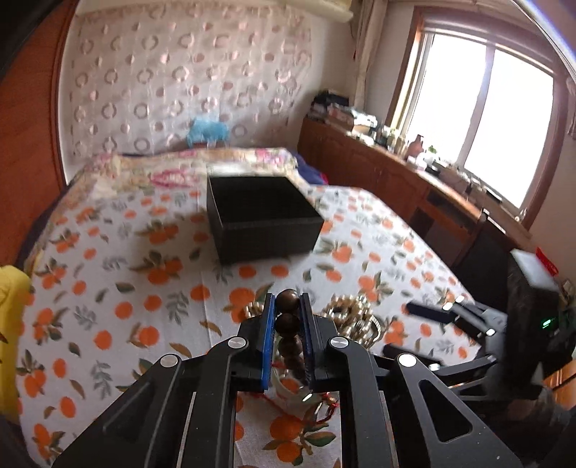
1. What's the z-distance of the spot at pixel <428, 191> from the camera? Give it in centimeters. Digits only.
112.8
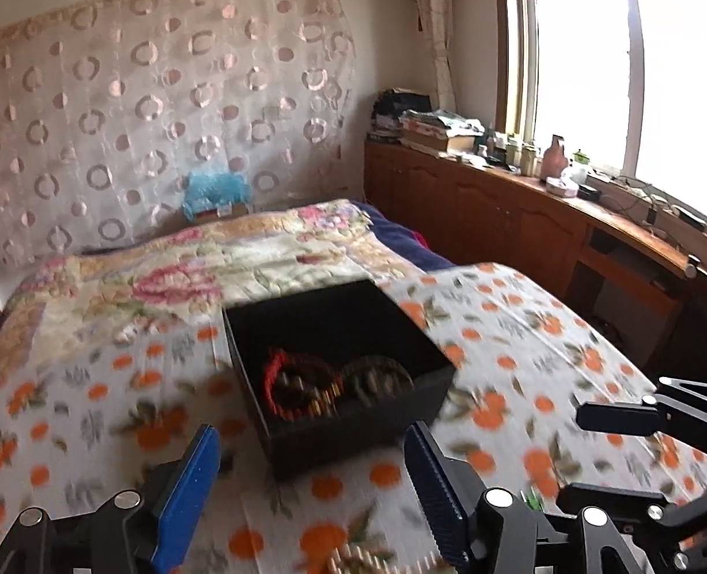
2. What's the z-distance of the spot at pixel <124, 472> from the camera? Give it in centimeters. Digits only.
17.9
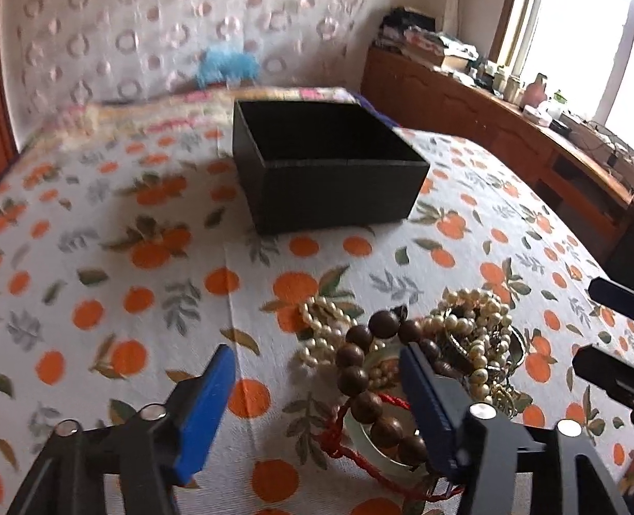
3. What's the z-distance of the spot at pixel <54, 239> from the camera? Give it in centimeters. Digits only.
18.2
